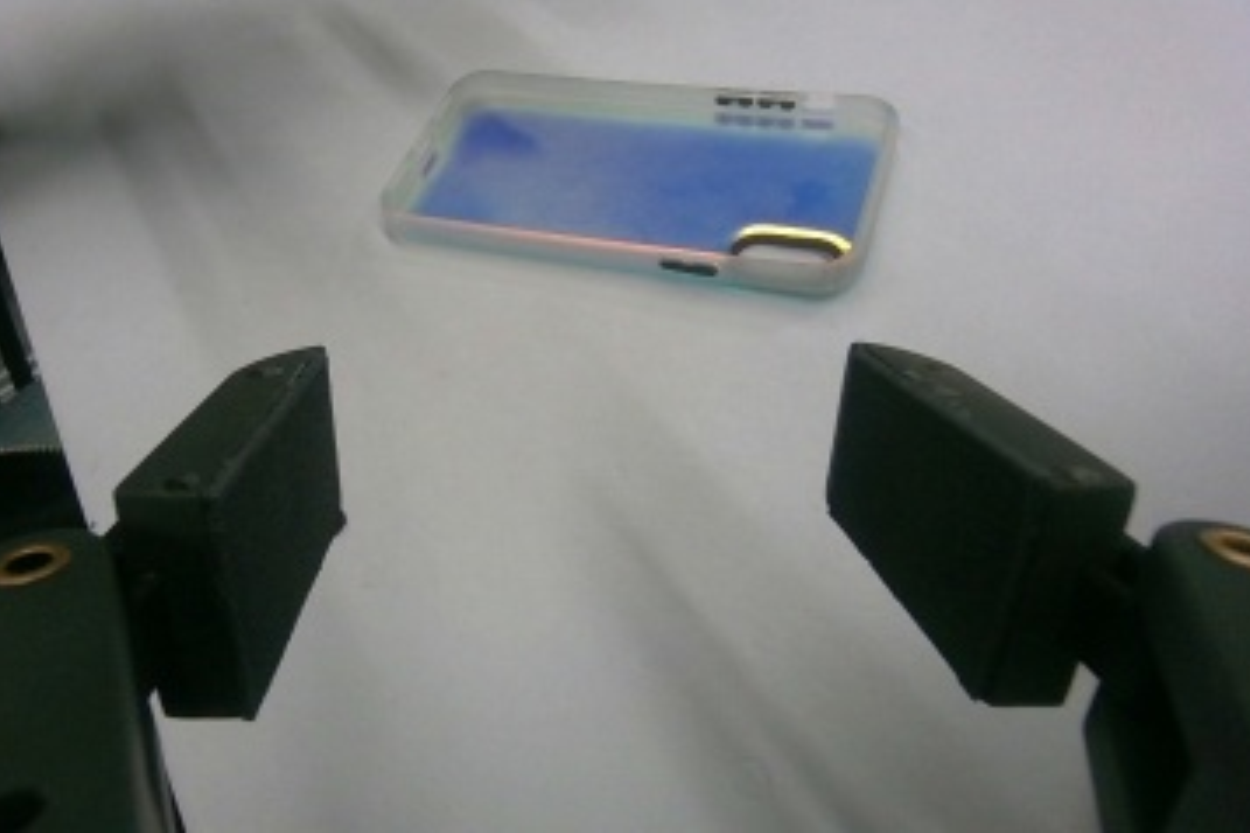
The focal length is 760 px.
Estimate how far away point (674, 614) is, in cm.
16.0
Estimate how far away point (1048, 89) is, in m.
0.220
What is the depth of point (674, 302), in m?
0.207
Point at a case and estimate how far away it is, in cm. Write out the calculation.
Location: (649, 176)
Opposite edges: (420, 137), (877, 203)
Size in pixels = √((877 - 420)² + (203 - 137)²) = 462 px
Real size ≈ 15.3 cm
Depth = focal length · real size / size in pixels = 760 · 15.3 / 462 = 25.2 cm
